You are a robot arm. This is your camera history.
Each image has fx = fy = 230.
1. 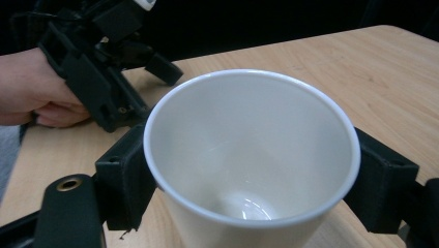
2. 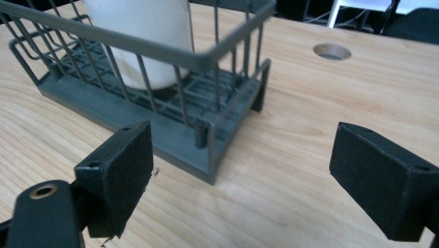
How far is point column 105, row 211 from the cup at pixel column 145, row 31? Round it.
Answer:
11cm
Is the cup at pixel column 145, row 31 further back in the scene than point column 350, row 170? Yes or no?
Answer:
yes
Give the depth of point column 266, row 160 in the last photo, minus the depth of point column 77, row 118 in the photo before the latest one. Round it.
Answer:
-3cm
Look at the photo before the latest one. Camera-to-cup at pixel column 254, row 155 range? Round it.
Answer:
12cm
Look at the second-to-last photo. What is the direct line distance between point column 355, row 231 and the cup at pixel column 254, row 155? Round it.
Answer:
10cm
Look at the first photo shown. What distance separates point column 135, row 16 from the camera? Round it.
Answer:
16cm
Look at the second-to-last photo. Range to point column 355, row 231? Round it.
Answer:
15cm
